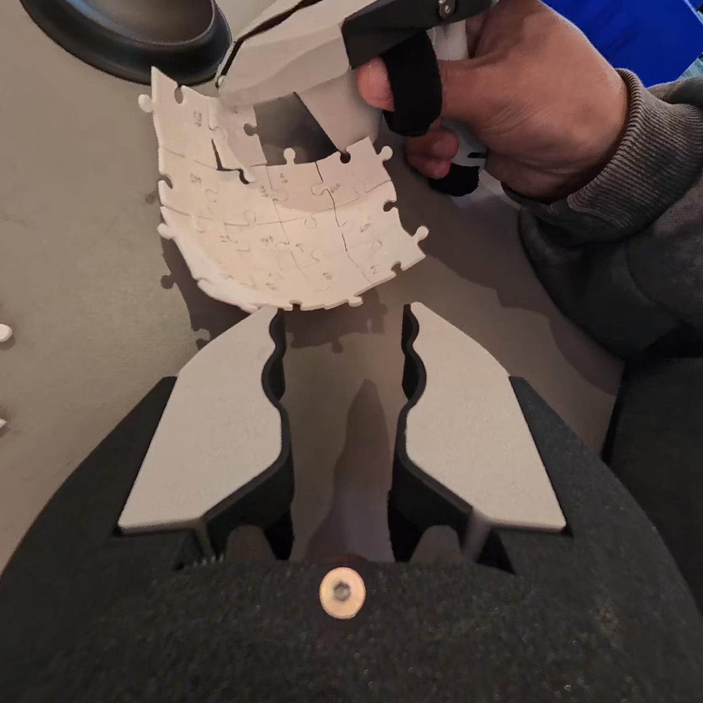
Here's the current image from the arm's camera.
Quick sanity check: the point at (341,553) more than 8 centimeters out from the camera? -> Yes
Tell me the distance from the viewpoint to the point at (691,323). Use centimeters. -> 22.0 centimeters
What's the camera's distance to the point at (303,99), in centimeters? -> 15.2 centimeters
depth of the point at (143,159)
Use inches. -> 6.2 inches
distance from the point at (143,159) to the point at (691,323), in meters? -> 0.306 meters
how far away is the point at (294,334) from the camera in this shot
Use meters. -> 0.168 meters
